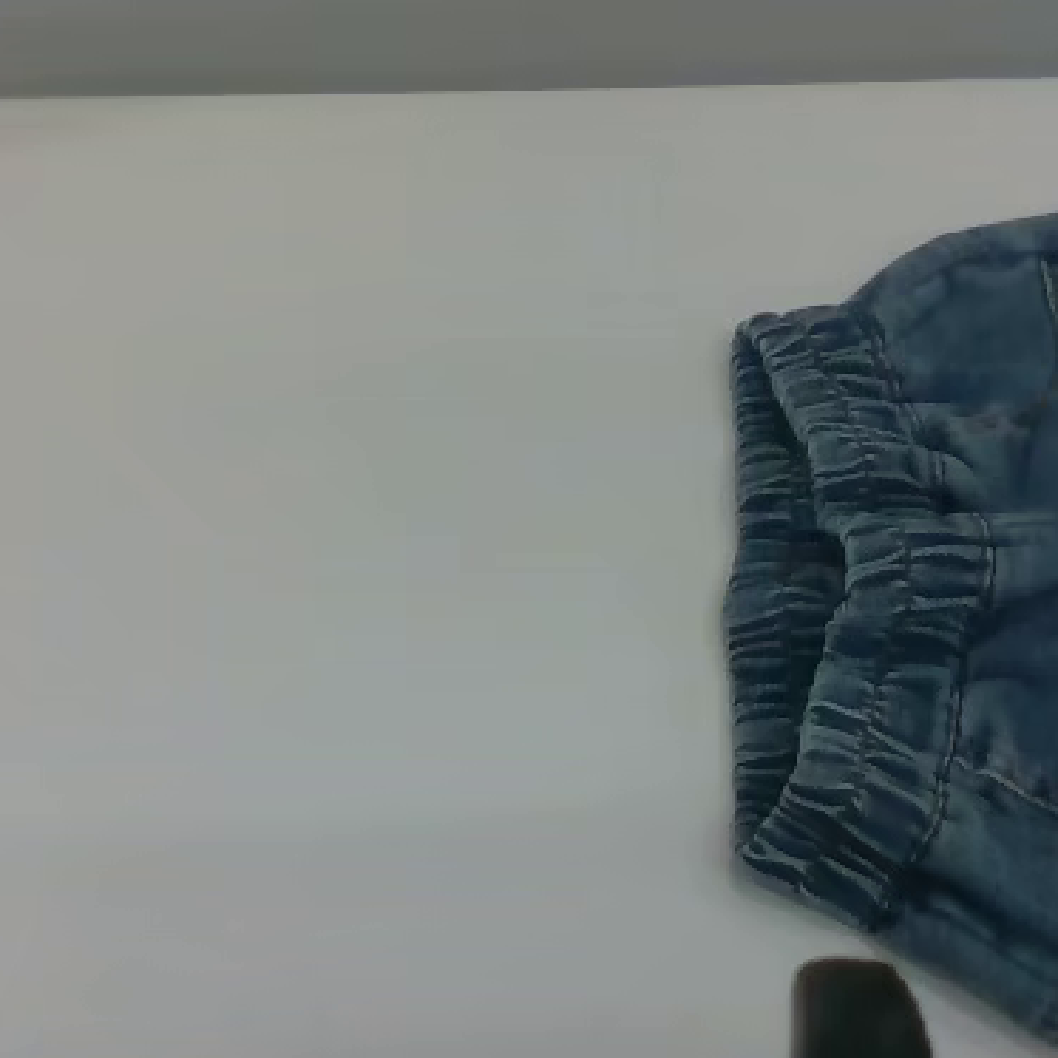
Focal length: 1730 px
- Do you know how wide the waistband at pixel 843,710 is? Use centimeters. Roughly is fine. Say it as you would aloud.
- Eight centimetres.
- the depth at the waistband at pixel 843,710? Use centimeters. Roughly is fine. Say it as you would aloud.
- Fifty centimetres.
